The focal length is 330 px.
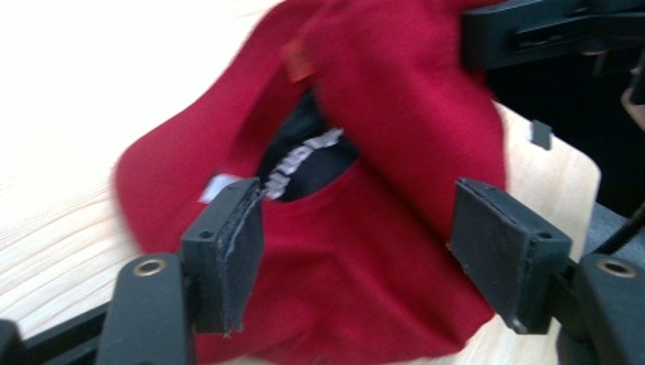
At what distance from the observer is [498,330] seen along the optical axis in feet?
0.64

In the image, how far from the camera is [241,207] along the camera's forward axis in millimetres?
87

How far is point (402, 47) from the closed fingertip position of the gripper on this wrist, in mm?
58

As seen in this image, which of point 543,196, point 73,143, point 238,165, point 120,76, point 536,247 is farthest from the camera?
point 543,196

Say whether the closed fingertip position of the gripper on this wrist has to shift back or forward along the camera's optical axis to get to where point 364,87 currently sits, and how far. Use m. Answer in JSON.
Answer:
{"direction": "forward", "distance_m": 0.028}

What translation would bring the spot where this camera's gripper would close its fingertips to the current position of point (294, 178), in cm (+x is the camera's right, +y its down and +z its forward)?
(-2.0, 0.2, 7.3)

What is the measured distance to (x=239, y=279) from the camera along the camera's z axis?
8.1cm

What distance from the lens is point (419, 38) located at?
0.13 meters

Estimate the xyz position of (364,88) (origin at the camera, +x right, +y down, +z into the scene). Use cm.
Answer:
(1.7, -3.9, 13.6)

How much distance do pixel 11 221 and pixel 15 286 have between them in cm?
3.9

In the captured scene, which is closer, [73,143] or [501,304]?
[501,304]

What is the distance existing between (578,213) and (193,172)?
1.022 ft

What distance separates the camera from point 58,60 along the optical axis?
0.26 meters

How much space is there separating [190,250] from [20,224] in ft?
0.55

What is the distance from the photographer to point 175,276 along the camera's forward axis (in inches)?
2.48

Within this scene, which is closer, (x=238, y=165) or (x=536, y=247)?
(x=536, y=247)

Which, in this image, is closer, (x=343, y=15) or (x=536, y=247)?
(x=536, y=247)

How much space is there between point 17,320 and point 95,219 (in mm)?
56

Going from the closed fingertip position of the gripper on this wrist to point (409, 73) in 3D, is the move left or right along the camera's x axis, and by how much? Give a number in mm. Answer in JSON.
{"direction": "right", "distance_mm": 29}

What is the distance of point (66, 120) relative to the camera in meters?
0.22

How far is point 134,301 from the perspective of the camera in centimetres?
5.7

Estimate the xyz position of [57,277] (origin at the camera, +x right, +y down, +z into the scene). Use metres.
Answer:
(-0.131, 0.047, 0.162)

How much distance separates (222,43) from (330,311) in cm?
27.9

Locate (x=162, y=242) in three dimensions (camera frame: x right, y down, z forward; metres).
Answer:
(-0.078, 0.029, 0.160)

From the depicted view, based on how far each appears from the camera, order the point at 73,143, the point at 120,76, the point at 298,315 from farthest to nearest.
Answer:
the point at 120,76, the point at 73,143, the point at 298,315

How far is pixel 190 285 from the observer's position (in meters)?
0.07

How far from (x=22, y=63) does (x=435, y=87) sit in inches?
11.77
